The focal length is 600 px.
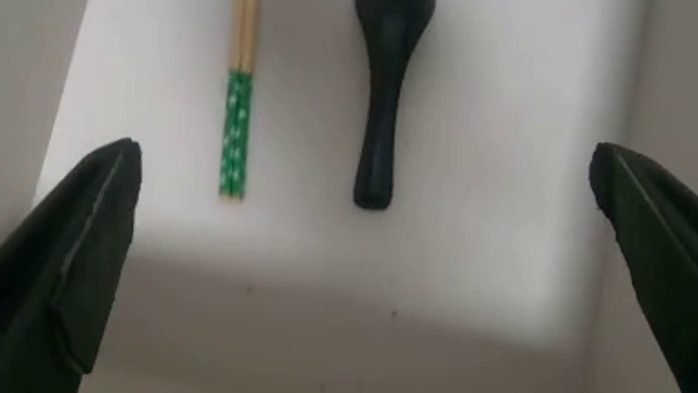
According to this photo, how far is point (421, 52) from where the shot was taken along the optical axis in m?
0.367

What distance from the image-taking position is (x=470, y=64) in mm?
366

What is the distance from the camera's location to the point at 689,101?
28.5 centimetres

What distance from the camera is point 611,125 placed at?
34.9 cm

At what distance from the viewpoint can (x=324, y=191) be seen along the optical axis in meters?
0.357

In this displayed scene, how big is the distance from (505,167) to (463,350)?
110 millimetres

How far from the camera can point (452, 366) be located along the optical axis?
35.3 cm

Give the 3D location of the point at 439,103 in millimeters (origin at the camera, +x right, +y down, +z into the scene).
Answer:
(55, -57, 364)

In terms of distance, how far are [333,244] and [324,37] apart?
12.7 centimetres

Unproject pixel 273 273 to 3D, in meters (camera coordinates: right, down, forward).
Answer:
(-0.044, 0.045, 0.352)

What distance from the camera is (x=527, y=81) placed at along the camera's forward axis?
36.3 cm

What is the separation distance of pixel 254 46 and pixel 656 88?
0.745 ft

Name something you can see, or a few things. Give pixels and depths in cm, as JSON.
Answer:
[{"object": "black spoon", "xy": [384, 66], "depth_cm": 34.7}]

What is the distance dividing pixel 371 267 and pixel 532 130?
126 mm

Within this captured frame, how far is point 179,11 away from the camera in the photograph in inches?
14.16
